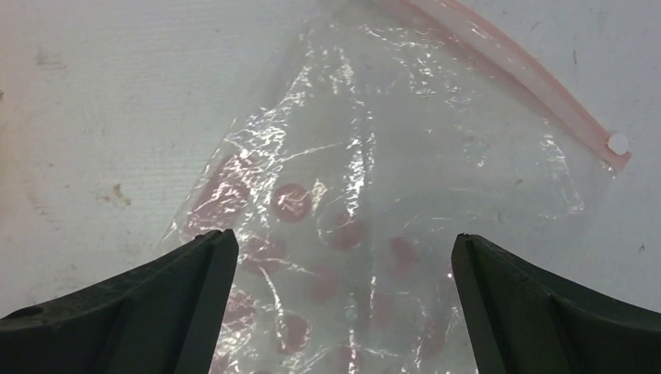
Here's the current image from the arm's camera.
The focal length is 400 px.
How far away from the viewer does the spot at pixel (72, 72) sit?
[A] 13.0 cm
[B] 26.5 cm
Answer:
[B]
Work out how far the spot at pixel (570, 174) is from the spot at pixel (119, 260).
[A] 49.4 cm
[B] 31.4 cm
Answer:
[B]
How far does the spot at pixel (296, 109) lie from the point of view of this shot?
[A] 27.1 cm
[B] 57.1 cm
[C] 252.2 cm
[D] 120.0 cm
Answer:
[A]
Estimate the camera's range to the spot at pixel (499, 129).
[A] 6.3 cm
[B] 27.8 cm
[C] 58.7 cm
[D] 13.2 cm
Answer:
[B]
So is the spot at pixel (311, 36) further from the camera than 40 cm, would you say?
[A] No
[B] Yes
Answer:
[A]
